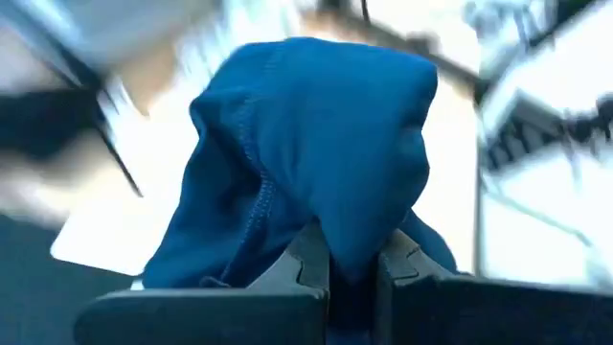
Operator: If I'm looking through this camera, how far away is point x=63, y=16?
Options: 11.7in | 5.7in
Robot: 11.7in
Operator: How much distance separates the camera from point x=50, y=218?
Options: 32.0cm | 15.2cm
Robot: 32.0cm
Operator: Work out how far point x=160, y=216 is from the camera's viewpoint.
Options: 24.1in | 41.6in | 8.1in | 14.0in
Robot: 14.0in
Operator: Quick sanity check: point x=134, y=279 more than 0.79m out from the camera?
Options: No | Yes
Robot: No
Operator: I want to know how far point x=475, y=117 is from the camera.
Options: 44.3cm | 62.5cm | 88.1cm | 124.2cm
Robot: 62.5cm
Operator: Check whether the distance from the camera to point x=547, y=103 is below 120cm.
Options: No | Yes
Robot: Yes
